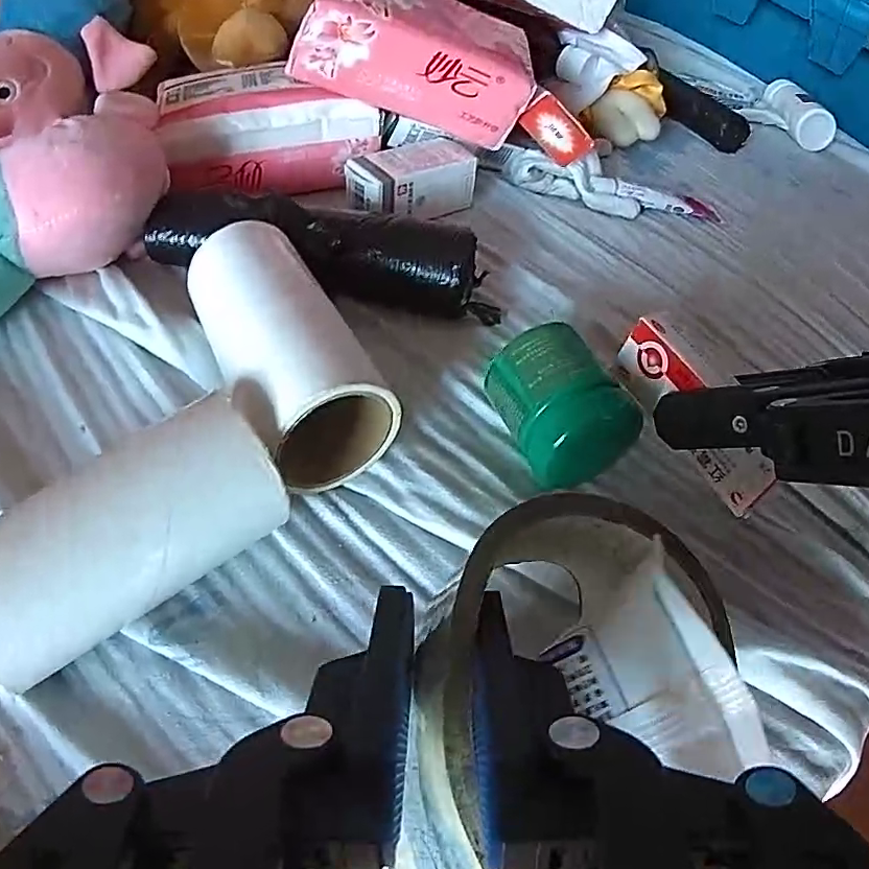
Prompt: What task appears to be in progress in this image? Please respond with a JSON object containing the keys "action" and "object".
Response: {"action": "gripping", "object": "ring-shaped item with a pale outer surface and a brown edge"}

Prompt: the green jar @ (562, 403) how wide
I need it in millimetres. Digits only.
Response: 37

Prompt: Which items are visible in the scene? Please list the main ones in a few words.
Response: White tubes, green jar, black rolls, pink packages, small boxes, plush toys, white bottle.

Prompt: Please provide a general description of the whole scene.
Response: A black two-jawed gripper is positioned over a wrinkled, pale fabric surface and holds the side of a ring-shaped item. Two white tubes and a green jar lie in the middle of the scene, with part of another black device at the right. Plush toys, pink packages and assorted small items are gathered towards the back, near a blue object.

